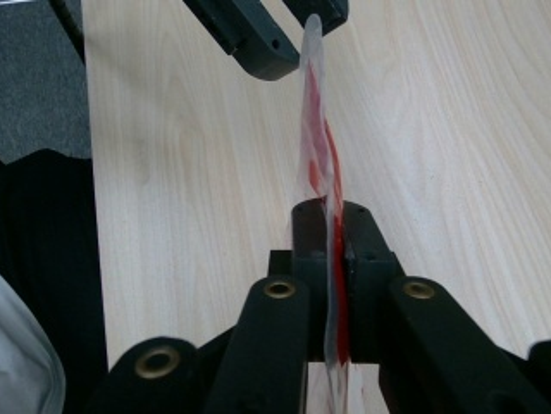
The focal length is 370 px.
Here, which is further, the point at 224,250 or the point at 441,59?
the point at 441,59

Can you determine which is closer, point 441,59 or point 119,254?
point 119,254

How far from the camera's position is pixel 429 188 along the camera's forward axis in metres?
0.277

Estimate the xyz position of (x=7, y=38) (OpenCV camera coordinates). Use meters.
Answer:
(-0.725, -0.456, 1.047)

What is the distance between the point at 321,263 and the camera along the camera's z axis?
0.080 m

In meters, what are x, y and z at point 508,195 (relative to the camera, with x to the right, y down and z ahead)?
(0.178, -0.009, 0.274)

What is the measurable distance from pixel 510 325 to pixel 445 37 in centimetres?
23.8

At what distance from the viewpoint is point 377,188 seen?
0.278m

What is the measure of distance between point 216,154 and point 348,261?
22.3 centimetres

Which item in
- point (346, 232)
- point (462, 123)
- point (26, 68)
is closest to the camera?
point (346, 232)

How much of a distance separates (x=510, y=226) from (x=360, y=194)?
11.4 centimetres

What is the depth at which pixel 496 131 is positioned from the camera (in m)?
0.289

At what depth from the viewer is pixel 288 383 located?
1.98 inches

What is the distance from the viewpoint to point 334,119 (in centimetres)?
29.4

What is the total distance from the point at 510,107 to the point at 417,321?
30.4cm

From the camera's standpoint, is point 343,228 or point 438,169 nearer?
point 343,228

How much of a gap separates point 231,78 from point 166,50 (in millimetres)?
61

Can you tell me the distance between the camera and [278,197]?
0.278 m

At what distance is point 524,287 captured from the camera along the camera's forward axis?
10.08 inches

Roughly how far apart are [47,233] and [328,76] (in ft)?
0.939

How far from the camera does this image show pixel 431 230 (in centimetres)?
26.9

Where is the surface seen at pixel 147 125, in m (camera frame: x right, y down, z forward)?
(-0.100, -0.064, 0.297)

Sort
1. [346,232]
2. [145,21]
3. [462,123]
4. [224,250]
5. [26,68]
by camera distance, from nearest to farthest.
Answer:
1. [346,232]
2. [224,250]
3. [462,123]
4. [145,21]
5. [26,68]
